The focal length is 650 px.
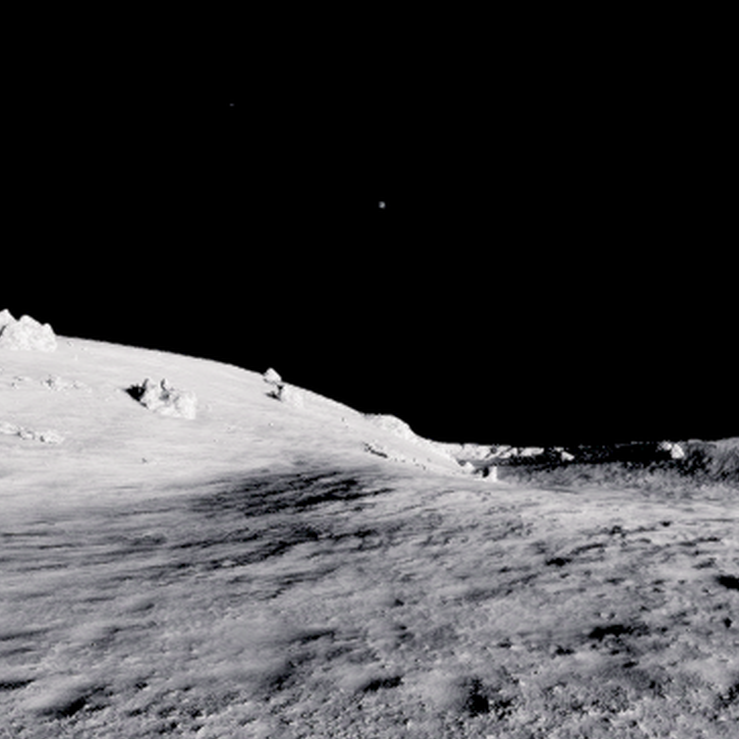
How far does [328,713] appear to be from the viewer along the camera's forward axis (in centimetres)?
610

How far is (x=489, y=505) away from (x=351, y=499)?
552 centimetres

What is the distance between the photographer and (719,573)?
13610mm

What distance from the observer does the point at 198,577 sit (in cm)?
1234

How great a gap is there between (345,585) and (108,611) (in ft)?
14.1

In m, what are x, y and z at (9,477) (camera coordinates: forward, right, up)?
(31.04, -18.66, -5.66)

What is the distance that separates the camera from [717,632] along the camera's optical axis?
9.43 m

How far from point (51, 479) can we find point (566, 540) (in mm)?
26755

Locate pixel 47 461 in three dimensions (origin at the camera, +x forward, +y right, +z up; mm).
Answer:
(36023, -19137, -5540)

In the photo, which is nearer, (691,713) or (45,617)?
(691,713)

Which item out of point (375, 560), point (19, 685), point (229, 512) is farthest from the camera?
point (229, 512)

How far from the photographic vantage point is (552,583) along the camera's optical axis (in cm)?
1227

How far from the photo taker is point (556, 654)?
325 inches

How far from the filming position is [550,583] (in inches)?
483

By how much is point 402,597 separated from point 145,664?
493 centimetres

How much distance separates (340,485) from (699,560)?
18997 mm

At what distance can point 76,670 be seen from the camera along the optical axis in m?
6.94

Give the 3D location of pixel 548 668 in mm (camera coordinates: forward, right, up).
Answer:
(7719, 2062, -3568)

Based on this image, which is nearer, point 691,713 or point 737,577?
point 691,713

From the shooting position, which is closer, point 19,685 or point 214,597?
point 19,685

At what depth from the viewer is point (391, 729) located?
5.82m

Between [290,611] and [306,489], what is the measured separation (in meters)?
21.2

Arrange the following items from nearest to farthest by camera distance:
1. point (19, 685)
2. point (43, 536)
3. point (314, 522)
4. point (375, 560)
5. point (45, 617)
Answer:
point (19, 685)
point (45, 617)
point (375, 560)
point (43, 536)
point (314, 522)
